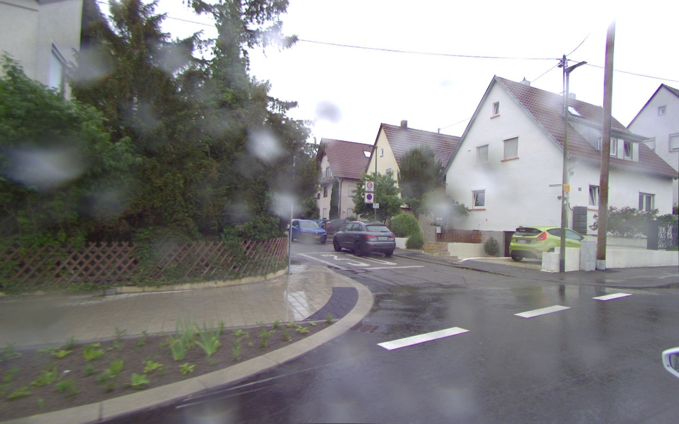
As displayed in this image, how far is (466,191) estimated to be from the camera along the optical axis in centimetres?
2283

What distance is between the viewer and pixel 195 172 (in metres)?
6.78

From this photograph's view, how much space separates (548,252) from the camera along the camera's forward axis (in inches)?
440

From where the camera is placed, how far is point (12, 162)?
16.9 feet

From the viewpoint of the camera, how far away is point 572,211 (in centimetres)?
1723

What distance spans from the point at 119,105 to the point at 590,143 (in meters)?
21.6

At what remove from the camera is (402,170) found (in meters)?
25.8

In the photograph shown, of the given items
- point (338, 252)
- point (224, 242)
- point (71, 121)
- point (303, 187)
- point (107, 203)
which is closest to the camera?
point (71, 121)

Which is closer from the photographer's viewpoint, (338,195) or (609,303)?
(609,303)

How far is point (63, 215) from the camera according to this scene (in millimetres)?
5856

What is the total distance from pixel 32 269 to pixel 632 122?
39753 mm

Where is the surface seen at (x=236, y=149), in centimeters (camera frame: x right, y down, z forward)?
(-228, -136, 756)

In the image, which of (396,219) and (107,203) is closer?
(107,203)

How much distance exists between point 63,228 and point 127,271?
127 centimetres

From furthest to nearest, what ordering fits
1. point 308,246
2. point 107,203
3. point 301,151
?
point 308,246 → point 301,151 → point 107,203

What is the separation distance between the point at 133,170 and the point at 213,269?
7.71 feet

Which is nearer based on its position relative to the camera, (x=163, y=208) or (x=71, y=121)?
(x=71, y=121)

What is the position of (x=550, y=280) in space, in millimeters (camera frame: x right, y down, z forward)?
(6667, 2040, 11148)

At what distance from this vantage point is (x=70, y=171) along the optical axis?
17.8 ft

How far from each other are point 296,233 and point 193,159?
18.3m

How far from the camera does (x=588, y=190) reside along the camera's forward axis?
61.0 feet

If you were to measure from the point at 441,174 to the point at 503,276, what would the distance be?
15711 mm

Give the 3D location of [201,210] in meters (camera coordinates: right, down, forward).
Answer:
(-2.86, -0.09, 7.10)
